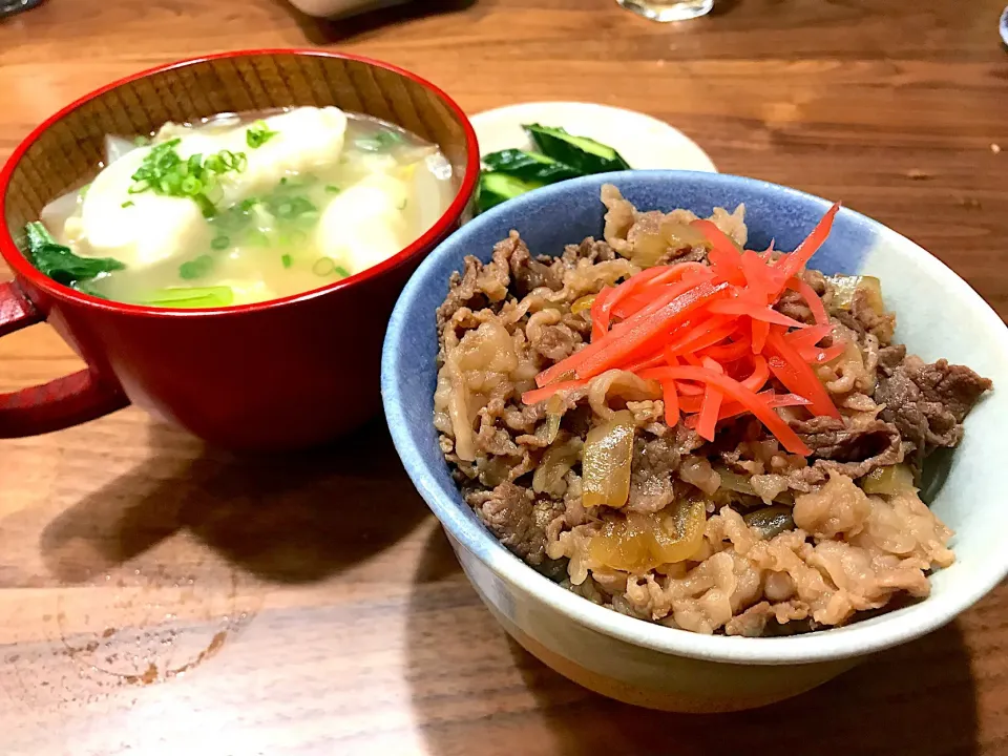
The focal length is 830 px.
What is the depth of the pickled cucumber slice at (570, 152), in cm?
33.5
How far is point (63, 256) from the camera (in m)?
0.232
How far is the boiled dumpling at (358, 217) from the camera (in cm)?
24.9
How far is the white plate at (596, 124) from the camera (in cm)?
36.3
